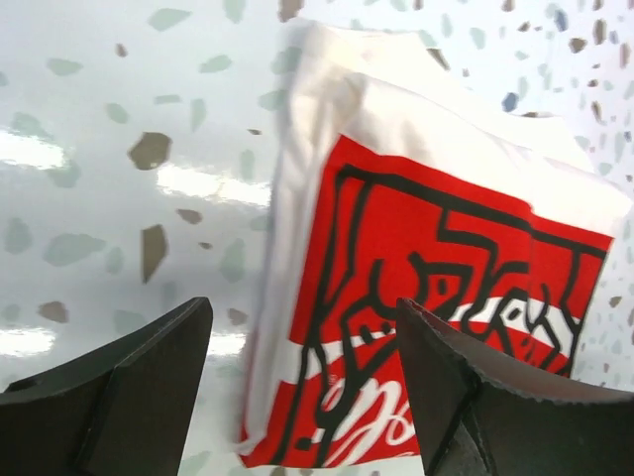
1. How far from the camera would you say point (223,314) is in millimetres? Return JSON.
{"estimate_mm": 194}
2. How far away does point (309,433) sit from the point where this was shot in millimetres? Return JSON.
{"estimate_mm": 192}
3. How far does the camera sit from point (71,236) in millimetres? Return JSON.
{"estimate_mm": 161}
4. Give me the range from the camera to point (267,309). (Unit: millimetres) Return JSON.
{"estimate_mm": 204}
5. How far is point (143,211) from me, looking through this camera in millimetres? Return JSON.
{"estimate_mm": 172}
